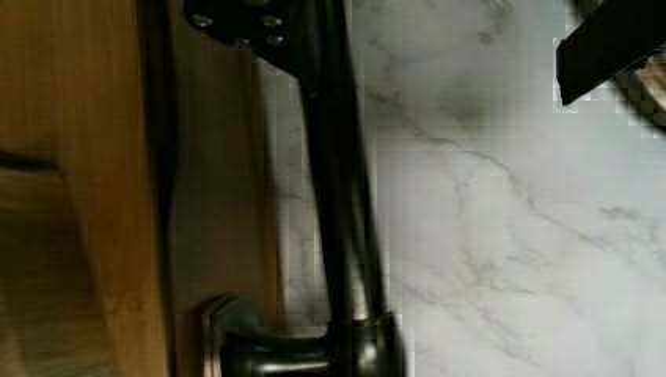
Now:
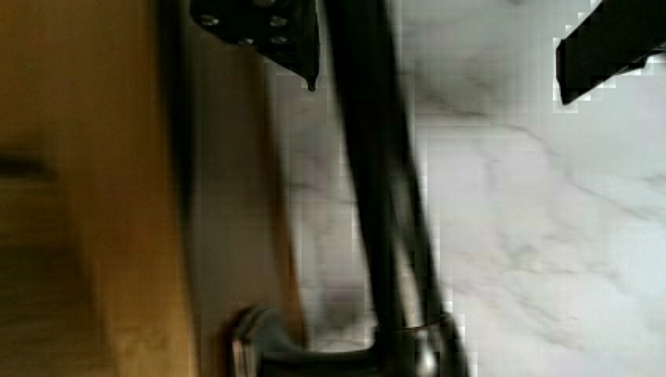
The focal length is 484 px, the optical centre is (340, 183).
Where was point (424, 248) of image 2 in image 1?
[374, 253]
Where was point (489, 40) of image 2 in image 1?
[465, 77]
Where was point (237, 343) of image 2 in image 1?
[207, 317]
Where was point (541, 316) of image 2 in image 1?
[500, 330]
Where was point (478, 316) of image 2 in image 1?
[443, 326]
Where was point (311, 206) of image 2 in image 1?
[299, 218]
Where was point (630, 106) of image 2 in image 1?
[591, 141]
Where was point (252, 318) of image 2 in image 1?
[225, 300]
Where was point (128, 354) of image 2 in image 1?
[111, 313]
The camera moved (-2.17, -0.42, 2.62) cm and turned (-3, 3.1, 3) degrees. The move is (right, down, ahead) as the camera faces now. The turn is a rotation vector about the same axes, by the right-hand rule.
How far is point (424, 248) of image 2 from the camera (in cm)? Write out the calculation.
Match in image 1: (374, 253)
Lens distortion: small
Without the rotation = (374, 253) rotated by (3, -3.1, -3) degrees = (351, 226)
Disparity in x = 351 - 424 = -73 px
Pixels from centre = 351 - 340 = 11 px
Depth = (focal length · move right - pixels from centre · move ahead) / disparity = (484 · (-2.17) - 11 · 2.62) / (-73) = (-1050.28 - 28.82) / (-73) = -1079.1 / (-73) = 14.8 cm
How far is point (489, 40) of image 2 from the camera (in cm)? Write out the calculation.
Match in image 1: (465, 77)
Lens distortion: small
Without the rotation = (465, 77) rotated by (3, -3.1, -3) degrees = (433, 46)
Disparity in x = 433 - 489 = -56 px
Pixels from centre = 433 - 340 = 93 px
Depth = (focal length · move right - pixels from centre · move ahead) / disparity = (484 · (-2.17) - 93 · 2.62) / (-56) = (-1050.28 - 243.66) / (-56) = -1293.94 / (-56) = 23.1 cm
